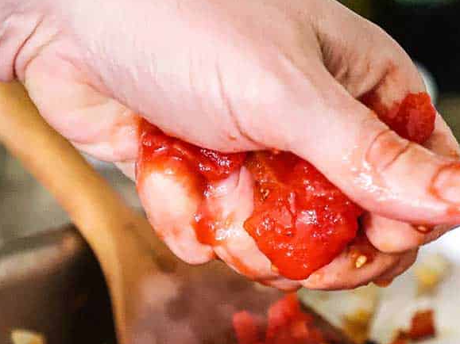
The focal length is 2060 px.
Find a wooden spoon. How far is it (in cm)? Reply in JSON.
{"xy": [127, 259], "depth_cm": 72.4}
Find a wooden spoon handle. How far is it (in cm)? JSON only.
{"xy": [75, 192], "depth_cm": 73.4}
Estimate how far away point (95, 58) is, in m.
0.629
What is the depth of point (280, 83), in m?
0.585
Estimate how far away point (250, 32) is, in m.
0.592
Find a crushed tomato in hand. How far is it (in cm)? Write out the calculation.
Pixel: (280, 190)
Edge pixels: (137, 178), (431, 135)
Apparent span = sqrt((431 - 137)^2 + (178 - 135)^2) = 297 px
Actual span: about 8.9 cm
Distance from the camera = focal length * actual span / apparent span = 2060 * 8.9 / 297 = 61.7 cm
